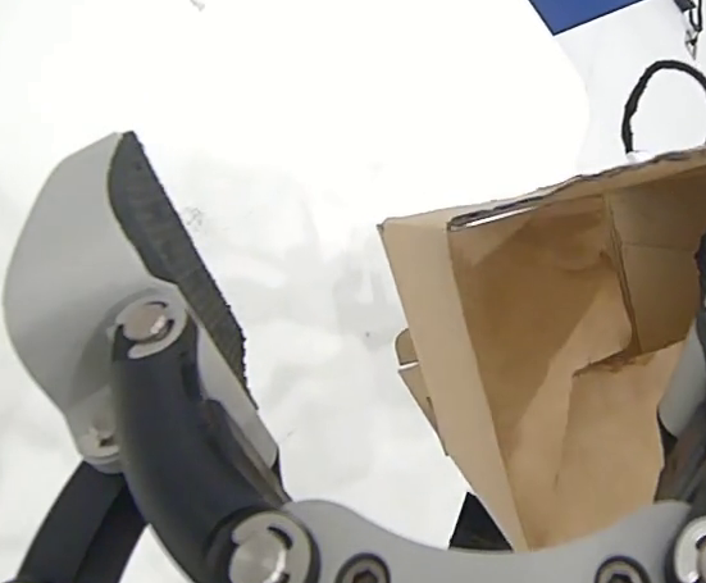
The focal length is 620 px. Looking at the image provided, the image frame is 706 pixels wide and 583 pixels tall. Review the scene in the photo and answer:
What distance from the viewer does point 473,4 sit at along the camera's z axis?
1.717ft

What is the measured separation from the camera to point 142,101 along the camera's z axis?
1.156 feet

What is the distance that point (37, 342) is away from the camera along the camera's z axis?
0.096 meters

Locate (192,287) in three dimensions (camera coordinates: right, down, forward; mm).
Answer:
(-24, -1, 103)

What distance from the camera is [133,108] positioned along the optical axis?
0.350m

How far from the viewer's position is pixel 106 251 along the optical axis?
3.82 inches

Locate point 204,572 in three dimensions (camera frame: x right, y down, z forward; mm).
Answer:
(-14, 28, 72)

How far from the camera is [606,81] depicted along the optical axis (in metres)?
2.133

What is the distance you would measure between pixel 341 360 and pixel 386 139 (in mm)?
162

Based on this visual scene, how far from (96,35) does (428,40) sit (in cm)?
25.7

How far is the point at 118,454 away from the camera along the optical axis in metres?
0.085

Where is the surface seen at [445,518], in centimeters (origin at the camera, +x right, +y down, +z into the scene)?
(6.8, 16.1, 47.4)

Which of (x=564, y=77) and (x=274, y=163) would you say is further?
(x=564, y=77)

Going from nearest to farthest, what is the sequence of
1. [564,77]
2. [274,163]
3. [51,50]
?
[51,50] < [274,163] < [564,77]

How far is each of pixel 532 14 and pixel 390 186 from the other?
11.15 inches

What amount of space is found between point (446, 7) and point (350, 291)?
10.53 inches

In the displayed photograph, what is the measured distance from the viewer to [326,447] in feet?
1.369

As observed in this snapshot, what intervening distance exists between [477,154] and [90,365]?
1.509 feet

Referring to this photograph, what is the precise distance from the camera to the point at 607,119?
2.117 m

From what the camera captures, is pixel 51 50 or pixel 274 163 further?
pixel 274 163

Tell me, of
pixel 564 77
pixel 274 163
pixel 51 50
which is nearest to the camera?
pixel 51 50
